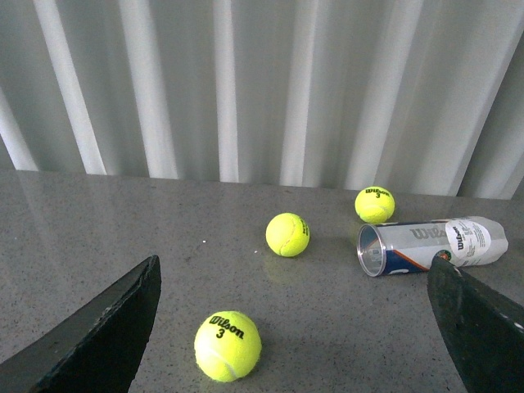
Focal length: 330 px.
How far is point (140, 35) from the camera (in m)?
0.546
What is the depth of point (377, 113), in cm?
61.0
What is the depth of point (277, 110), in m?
0.628
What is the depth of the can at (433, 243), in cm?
46.7
